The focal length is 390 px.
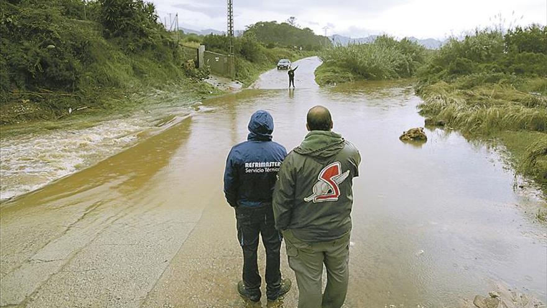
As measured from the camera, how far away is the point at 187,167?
8.78 metres

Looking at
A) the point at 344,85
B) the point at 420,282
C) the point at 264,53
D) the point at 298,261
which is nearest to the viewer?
the point at 298,261

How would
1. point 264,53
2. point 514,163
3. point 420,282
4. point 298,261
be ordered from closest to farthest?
point 298,261 → point 420,282 → point 514,163 → point 264,53

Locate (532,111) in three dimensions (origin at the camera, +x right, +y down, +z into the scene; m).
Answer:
(7.73, -1.26, 11.53)

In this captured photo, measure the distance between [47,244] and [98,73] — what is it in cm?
1431

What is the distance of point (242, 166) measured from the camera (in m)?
3.18

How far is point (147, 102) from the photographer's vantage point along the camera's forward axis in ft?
60.1

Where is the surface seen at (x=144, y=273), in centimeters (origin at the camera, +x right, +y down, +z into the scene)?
(-142, 131, 425)

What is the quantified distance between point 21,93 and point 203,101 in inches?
352

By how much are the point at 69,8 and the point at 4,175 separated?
52.7 ft

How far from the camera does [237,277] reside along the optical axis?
4.12 metres

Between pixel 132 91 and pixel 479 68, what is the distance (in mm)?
20403

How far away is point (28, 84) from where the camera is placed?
14.3 m

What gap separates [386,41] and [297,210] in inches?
1778

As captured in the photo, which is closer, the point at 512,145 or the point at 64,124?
the point at 512,145

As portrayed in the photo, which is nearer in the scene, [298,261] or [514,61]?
[298,261]

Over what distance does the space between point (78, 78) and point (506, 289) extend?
1645 cm

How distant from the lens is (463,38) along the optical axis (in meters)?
28.1

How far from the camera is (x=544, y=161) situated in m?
7.51

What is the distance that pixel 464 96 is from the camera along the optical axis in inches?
674

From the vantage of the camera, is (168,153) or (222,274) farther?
(168,153)

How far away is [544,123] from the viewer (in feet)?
36.0

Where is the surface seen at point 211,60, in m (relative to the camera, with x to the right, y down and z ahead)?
(-5.20, -7.90, 32.50)
